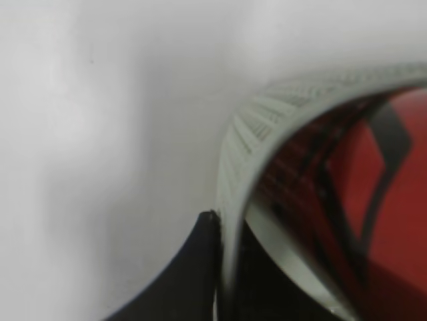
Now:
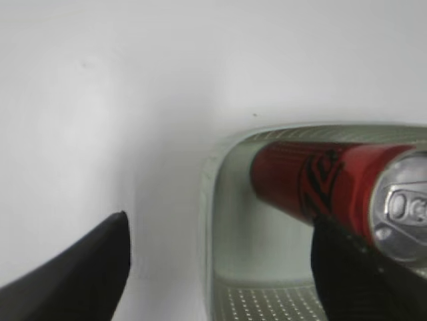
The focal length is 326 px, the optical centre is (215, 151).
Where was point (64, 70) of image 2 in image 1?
out of view
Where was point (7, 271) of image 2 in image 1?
out of view
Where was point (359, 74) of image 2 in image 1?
out of view
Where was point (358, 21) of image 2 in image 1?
out of view
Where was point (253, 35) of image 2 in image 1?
out of view
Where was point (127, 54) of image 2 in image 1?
out of view
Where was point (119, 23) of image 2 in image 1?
out of view
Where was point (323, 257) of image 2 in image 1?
on the gripper
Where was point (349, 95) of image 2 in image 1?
out of view
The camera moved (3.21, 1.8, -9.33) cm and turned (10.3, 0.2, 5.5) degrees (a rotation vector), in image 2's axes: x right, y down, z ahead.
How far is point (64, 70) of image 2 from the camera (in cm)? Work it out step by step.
Match in image 1: out of view, so can't triangulate
Estimated depth ≈ 23.9 cm
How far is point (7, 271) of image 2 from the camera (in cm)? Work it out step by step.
Match in image 1: out of view, so can't triangulate
Estimated depth ≈ 24.2 cm
